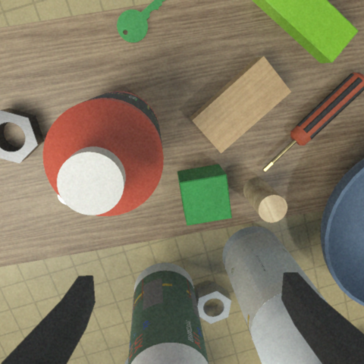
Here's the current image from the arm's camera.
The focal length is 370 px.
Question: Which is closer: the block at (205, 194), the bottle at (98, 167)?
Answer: The bottle, by the look of it.

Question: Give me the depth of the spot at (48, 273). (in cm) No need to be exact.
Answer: Maybe 36 cm.

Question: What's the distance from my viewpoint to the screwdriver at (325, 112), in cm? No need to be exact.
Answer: That's 31 cm.

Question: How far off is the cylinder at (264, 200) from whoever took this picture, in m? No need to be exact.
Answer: Around 0.30 m.

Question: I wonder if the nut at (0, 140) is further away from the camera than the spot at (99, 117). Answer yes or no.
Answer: Yes.

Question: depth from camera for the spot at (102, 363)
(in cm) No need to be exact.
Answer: Depth: 39 cm.

